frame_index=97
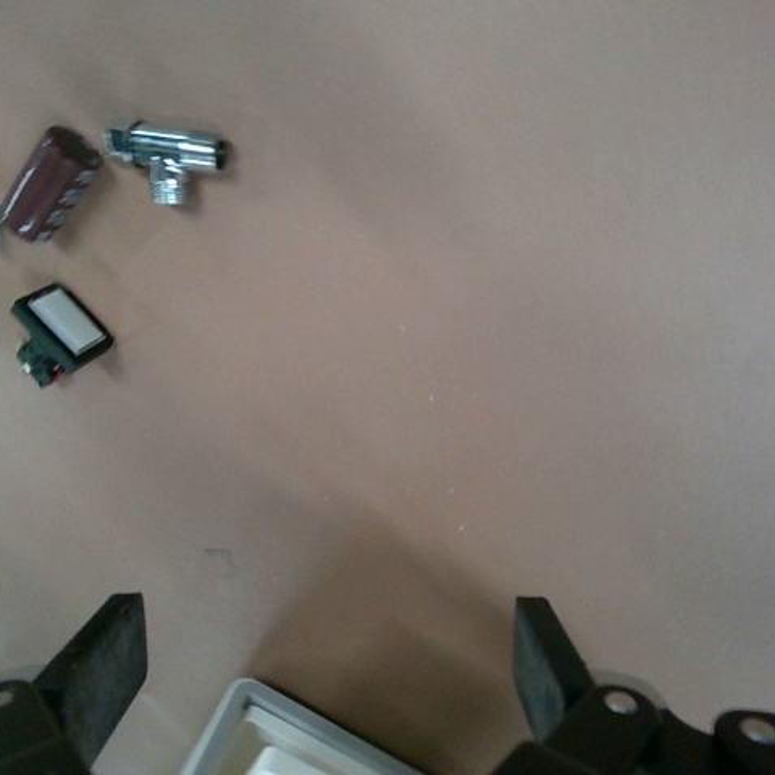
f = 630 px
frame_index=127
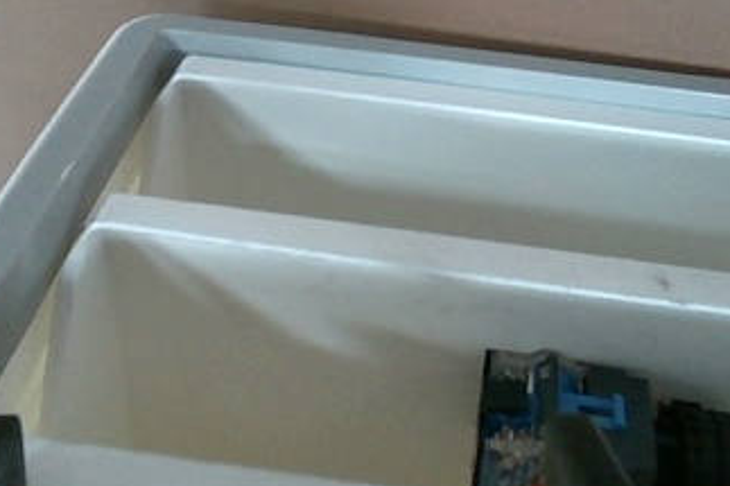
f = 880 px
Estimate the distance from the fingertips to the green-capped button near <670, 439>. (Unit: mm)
90 mm
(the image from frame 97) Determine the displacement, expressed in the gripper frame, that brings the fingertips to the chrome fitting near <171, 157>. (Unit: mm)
88 mm to the left, then 167 mm up, then 161 mm forward
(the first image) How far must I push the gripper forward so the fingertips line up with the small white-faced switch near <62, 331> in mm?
207 mm
